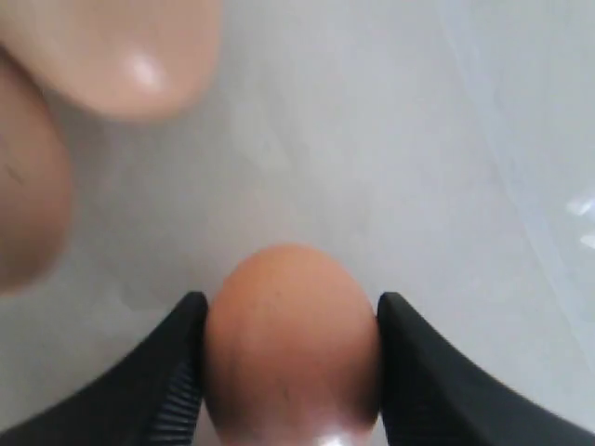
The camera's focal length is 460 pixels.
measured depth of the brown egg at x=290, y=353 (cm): 9.7
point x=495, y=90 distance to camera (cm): 15.2
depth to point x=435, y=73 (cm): 14.6
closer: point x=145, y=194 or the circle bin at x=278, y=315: Not found
